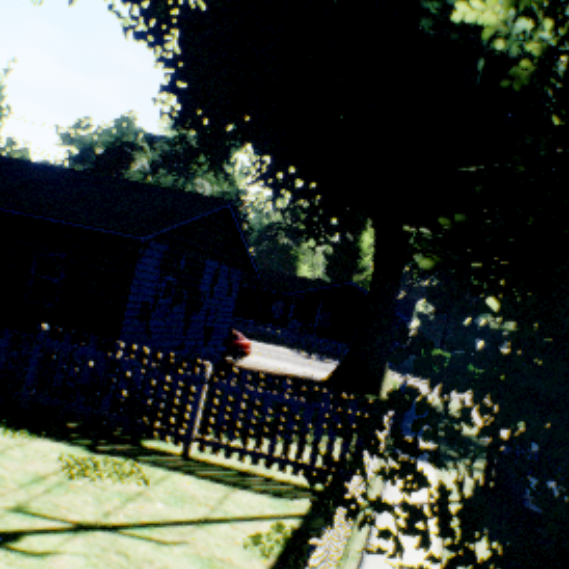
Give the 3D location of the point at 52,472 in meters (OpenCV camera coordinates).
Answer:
(-3.71, 3.08, 11.35)

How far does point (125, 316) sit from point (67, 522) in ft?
34.7

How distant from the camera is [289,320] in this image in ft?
203

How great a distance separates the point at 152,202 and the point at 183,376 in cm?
944

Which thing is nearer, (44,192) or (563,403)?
(563,403)

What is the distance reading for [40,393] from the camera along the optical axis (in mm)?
15019

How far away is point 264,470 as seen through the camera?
14061 mm

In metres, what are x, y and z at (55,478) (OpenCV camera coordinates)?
(-3.59, 3.10, 11.06)

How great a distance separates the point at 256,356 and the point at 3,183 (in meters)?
21.3

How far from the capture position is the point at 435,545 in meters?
10.9

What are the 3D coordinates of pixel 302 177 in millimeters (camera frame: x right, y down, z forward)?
(946, -4776, 29717)

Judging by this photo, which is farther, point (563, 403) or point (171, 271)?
point (171, 271)

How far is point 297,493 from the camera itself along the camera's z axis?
1282 centimetres

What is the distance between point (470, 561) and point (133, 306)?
694 inches

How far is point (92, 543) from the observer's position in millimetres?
8802

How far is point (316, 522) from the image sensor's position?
1128cm

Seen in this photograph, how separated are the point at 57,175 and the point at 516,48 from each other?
17258 mm

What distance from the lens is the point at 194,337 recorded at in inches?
999

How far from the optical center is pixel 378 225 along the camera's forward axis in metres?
33.6

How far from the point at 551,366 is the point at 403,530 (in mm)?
1397
